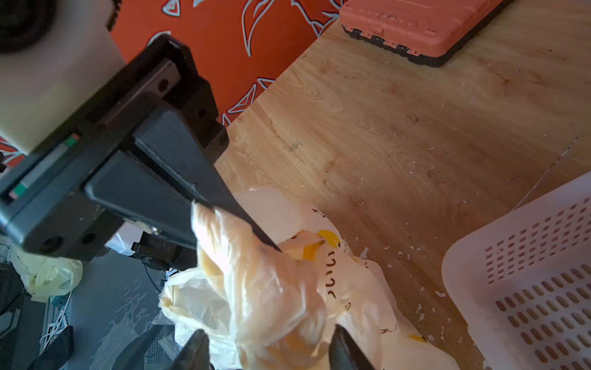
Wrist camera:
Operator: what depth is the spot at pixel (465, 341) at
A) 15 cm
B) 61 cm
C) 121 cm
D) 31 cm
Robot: D
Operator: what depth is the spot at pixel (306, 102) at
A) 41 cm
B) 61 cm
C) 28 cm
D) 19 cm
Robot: B
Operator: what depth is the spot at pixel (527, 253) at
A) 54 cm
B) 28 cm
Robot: B
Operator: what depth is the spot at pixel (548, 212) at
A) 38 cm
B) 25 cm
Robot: B
